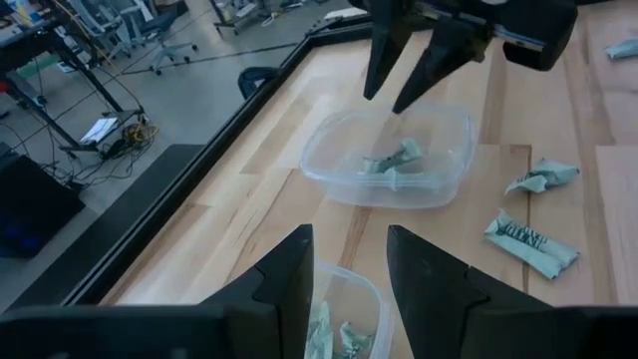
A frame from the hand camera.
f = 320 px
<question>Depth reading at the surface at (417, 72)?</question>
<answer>Approximately 24.1 cm.</answer>
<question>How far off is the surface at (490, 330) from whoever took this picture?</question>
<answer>Approximately 5.2 cm.</answer>
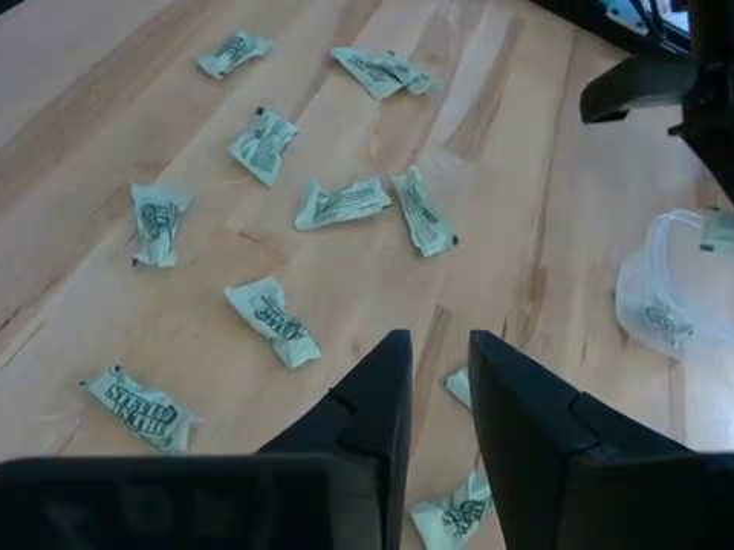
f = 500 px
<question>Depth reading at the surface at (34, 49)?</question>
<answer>Approximately 31.4 cm.</answer>
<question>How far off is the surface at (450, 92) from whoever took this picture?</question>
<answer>Approximately 40.3 cm.</answer>
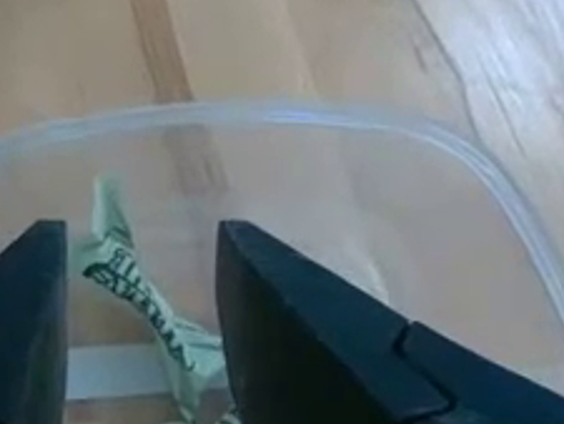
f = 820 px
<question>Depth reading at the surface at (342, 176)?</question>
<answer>Approximately 25.5 cm.</answer>
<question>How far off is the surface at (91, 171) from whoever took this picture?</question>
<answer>Approximately 21.8 cm.</answer>
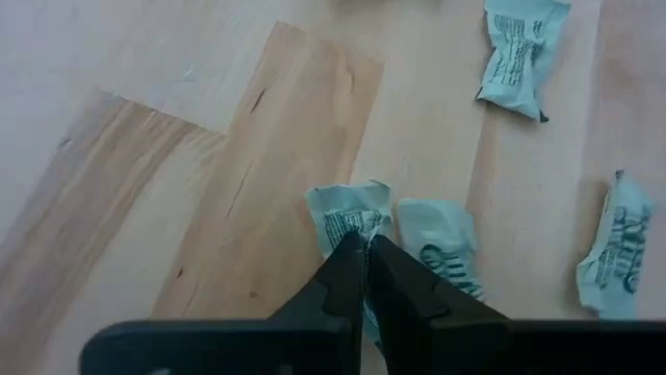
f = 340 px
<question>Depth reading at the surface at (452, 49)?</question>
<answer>Approximately 13.2 cm.</answer>
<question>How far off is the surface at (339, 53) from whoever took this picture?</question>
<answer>Approximately 12.2 cm.</answer>
